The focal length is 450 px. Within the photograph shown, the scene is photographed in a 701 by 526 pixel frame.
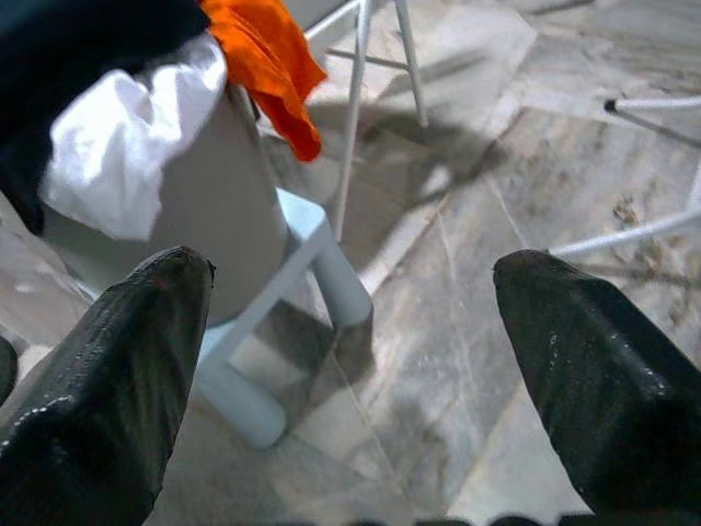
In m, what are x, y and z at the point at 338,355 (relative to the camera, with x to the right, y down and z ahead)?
(-0.022, 0.180, 0.822)

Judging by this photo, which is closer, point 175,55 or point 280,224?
point 175,55

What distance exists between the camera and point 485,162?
104.1cm

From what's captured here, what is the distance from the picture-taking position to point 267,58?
0.361m

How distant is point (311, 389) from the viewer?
2.604 ft

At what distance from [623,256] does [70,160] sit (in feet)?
2.928

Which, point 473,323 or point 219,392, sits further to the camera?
point 473,323

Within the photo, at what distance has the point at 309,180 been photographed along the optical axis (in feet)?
3.600

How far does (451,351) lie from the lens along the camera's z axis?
0.788 meters

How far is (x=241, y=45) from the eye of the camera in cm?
34.3

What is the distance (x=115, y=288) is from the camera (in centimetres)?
7.5

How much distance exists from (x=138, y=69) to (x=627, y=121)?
1103 millimetres

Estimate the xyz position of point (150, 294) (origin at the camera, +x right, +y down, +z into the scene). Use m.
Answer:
(-0.033, 0.006, 0.073)

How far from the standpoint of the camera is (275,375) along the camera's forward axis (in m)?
0.821

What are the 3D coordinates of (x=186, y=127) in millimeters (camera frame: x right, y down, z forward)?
(-114, -91, 308)

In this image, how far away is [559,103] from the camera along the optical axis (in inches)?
44.06

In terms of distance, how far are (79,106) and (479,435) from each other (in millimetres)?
679

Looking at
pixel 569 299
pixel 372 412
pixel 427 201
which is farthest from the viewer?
pixel 427 201

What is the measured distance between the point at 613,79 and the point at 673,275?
23.84 inches

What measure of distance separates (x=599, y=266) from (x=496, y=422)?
363 millimetres

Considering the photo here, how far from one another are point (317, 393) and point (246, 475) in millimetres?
171

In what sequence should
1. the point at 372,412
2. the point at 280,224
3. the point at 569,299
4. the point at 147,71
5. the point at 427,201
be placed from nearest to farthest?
the point at 569,299 → the point at 147,71 → the point at 280,224 → the point at 372,412 → the point at 427,201

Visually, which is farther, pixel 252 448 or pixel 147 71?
pixel 252 448
